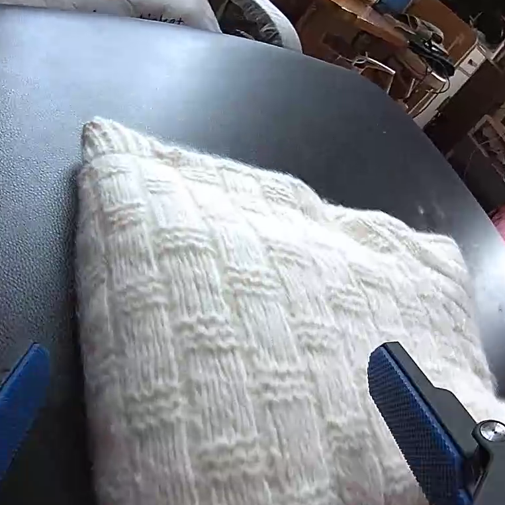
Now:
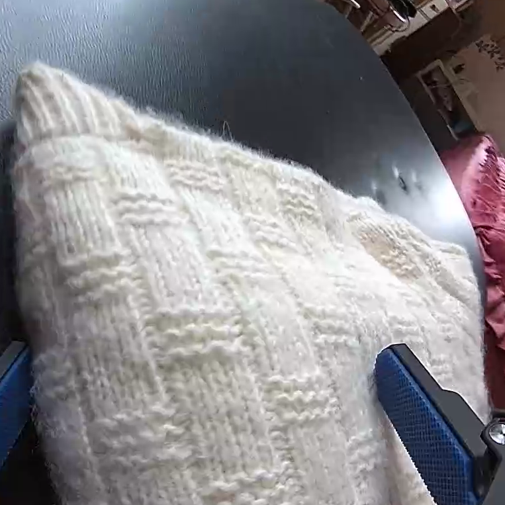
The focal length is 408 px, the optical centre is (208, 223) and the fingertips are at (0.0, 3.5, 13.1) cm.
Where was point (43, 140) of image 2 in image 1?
[99, 156]
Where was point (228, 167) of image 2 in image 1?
[223, 172]
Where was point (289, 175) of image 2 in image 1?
[272, 177]
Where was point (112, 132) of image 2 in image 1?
[145, 153]
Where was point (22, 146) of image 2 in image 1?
[86, 161]
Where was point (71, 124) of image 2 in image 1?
[118, 148]
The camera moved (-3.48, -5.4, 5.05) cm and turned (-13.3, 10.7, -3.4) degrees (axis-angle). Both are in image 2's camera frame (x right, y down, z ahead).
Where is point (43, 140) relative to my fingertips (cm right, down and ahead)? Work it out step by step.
Same point in image 1: (99, 156)
Lens distortion: significant, but it mostly cancels in the depth
Corrected for the turn = (99, 156) rotated by (13.3, -10.7, 3.4) degrees = (8, 33)
Disparity in y = 33 − 140 = -107 px
Pixels from centre = 33 − 223 = -190 px
Depth = (focal length × move down − pixels from centre × move ahead) / disparity = (408 × (-5.4) − (-190) × 5.05) / (-107) = (-2203.2 − (-959.5)) / (-107) = -1243.7 / (-107) = 11.6 cm
Right of the camera ≈ -5.1 cm
Down from the camera ≈ -2.5 cm
From the fingertips = (right, down, depth) − fingertips = (-5.1, -2.5, 11.6) − (0.0, 3.5, 13.1) = (-5.1, -6.0, -1.5) cm
Between the fingers? no
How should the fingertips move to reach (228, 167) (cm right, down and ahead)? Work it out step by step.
Same point in image 1: (223, 172)
Lens distortion: small
Corrected for the turn = (223, 172) rotated by (13.3, -10.7, 3.4) degrees = (151, 68)
Disparity in y = 68 − 167 = -99 px
Pixels from centre = 68 − 223 = -155 px
Depth = (focal length × move down − pixels from centre × move ahead) / disparity = (408 × (-5.4) − (-155) × 5.05) / (-99) = (-2203.2 − (-782.75)) / (-99) = -1420.45 / (-99) = 14.3 cm
Right of the camera = (x − centre x) × depth / focal length = (228 − 208) × 14.3 / 408 = 0.7 cm
Down from the camera = (y − centre y) × depth / focal length = (167 − 223) × 14.3 / 408 = -2.0 cm
From the fingertips = (right, down, depth) − fingertips = (0.7, -2.0, 14.3) − (0.0, 3.5, 13.1) = (0.7, -5.5, 1.2) cm
Between the fingers? no
